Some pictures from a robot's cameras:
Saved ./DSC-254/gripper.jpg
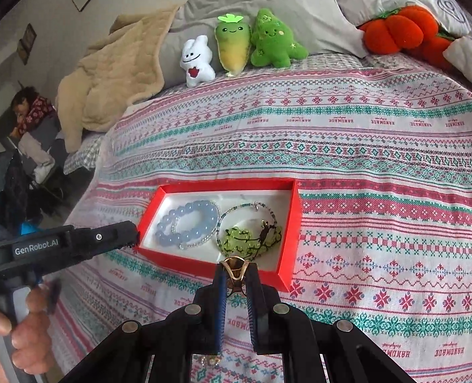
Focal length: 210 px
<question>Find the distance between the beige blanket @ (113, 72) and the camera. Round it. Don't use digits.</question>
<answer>Seventy-four centimetres.</answer>
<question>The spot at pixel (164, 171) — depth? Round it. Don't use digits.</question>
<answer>Thirty-four centimetres.</answer>
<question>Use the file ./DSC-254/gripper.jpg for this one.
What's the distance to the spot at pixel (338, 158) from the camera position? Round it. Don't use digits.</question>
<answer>Twenty-four centimetres.</answer>
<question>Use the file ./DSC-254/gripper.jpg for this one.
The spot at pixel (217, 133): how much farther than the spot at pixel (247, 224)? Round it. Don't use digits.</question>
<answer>Eighteen centimetres.</answer>
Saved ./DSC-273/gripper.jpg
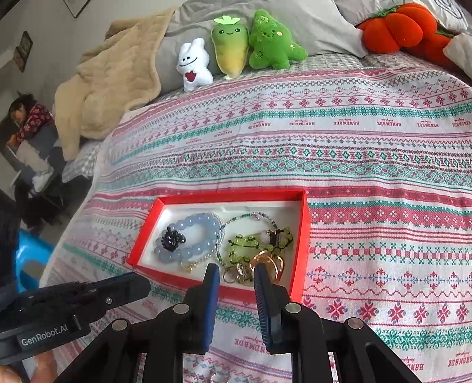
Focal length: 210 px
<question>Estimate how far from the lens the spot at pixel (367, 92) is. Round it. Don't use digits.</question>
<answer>Twenty-seven centimetres.</answer>
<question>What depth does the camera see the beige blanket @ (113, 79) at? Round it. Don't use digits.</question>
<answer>Seventy-three centimetres.</answer>
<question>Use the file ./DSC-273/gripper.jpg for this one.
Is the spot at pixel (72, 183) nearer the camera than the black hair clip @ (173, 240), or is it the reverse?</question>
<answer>The black hair clip @ (173, 240).</answer>
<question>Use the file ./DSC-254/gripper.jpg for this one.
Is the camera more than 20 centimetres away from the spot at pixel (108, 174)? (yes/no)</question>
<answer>Yes.</answer>
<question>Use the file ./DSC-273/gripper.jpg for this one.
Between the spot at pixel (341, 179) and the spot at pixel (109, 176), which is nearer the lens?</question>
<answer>The spot at pixel (341, 179).</answer>
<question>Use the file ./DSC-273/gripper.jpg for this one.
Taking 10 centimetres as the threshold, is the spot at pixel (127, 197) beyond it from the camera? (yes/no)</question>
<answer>Yes.</answer>
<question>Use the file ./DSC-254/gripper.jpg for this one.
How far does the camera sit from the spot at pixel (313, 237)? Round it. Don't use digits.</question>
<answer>Twenty centimetres.</answer>
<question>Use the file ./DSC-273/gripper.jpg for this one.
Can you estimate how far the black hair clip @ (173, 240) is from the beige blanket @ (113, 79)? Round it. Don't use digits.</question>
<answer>Ninety-four centimetres.</answer>
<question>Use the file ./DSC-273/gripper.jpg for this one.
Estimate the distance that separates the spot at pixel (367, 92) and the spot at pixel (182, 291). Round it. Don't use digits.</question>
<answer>Forty-one centimetres.</answer>
